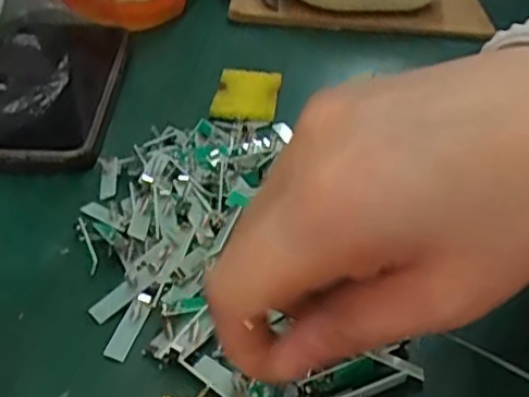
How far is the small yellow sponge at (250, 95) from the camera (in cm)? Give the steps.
Edges: (213, 96), (278, 96)
True span ≈ 4.1 cm
Span in pixels = 278 − 213 = 65 px
Focal length ≈ 660 px
Depth = focal length × true span / span in pixels = 660 × 4.1 / 65 = 41.6 cm
